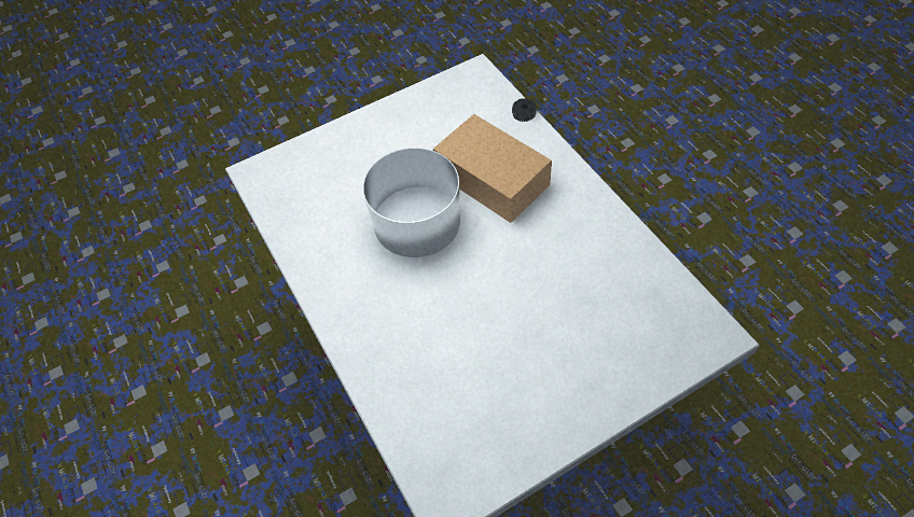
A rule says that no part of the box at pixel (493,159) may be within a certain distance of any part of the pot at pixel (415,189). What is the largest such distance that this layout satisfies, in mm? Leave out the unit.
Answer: 22
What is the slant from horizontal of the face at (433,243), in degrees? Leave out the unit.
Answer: 88
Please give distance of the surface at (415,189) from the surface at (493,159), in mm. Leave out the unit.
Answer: 147
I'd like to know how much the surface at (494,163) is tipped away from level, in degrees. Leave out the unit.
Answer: 0
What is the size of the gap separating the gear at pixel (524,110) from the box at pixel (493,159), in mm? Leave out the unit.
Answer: 83
